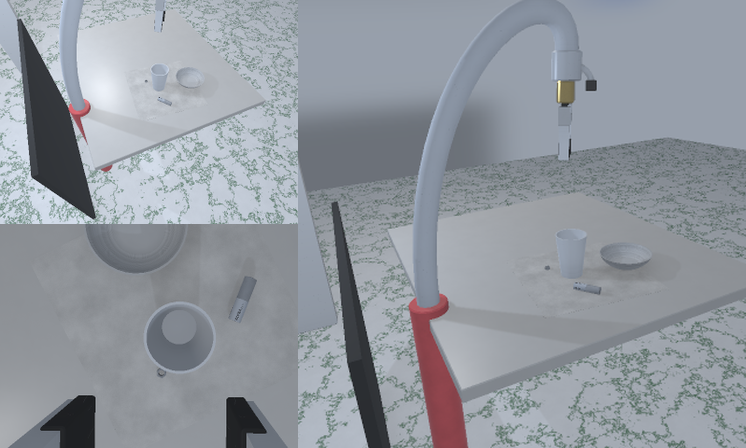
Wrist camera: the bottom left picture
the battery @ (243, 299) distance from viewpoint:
42.2 centimeters.
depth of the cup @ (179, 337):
45.2 centimeters.
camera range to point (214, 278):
43.9 centimeters.
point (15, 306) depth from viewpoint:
47.2 centimeters.
